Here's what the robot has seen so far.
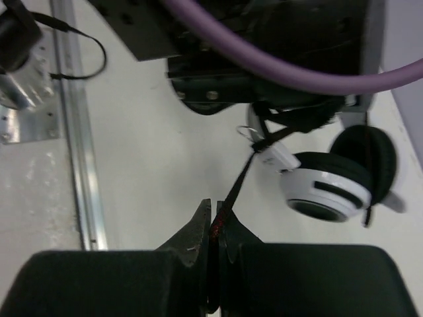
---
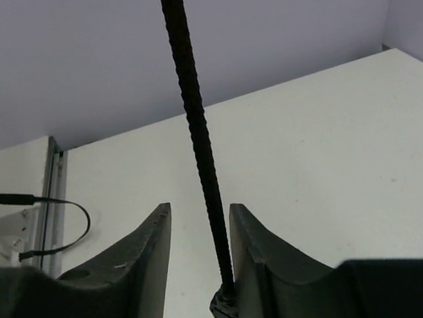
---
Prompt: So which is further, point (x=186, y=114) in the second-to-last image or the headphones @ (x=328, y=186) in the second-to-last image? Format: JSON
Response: {"answer": "point (x=186, y=114) in the second-to-last image"}

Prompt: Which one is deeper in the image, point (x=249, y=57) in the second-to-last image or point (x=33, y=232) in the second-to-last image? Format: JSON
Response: {"answer": "point (x=33, y=232) in the second-to-last image"}

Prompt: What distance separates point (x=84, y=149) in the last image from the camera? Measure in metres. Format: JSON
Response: {"answer_m": 0.61}

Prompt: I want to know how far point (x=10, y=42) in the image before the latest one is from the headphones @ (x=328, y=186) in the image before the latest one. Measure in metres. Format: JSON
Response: {"answer_m": 0.39}

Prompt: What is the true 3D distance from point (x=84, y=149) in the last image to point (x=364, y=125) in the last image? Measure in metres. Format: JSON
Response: {"answer_m": 0.49}

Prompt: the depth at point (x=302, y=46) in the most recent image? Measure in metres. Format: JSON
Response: {"answer_m": 0.68}

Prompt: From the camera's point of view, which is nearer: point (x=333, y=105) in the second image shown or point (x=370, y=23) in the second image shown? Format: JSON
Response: {"answer": "point (x=333, y=105) in the second image shown"}

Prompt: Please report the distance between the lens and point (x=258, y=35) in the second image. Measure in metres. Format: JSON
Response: {"answer_m": 0.64}

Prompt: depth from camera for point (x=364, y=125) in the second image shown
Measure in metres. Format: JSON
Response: {"answer_m": 0.53}

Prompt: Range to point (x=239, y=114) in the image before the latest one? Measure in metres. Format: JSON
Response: {"answer_m": 0.51}

